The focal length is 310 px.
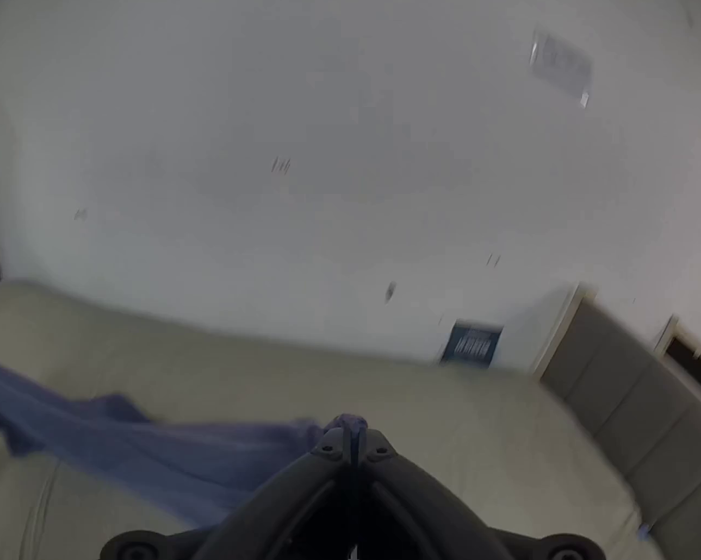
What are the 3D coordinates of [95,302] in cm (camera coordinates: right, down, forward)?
(-81.2, 5.9, 76.6)

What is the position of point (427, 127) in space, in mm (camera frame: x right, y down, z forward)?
(181, -368, 674)

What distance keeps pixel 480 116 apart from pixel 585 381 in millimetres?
757

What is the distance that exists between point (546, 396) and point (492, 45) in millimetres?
993

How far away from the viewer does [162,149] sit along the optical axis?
65.9cm

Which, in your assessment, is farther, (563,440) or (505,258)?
(505,258)

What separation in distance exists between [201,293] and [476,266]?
76.6cm

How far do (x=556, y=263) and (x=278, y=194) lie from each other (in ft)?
2.674

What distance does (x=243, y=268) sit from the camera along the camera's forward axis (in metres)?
0.784

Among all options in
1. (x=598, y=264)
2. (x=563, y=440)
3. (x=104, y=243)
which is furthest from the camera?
(x=598, y=264)

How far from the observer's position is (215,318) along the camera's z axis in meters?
0.833

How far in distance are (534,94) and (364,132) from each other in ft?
1.562

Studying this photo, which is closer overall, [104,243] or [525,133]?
[525,133]

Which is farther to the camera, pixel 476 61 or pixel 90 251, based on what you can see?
pixel 90 251

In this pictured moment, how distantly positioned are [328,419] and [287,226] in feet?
1.510

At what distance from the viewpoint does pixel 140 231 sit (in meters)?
0.733

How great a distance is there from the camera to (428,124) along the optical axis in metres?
0.672

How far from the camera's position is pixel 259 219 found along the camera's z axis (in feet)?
2.433

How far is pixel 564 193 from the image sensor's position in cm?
72.8

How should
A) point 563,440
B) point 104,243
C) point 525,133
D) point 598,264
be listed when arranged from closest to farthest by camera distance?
point 563,440 < point 525,133 < point 104,243 < point 598,264

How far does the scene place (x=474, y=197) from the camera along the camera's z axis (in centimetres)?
73.7

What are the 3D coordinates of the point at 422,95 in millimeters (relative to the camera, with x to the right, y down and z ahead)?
(167, -443, 644)

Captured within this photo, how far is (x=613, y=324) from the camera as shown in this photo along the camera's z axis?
624mm
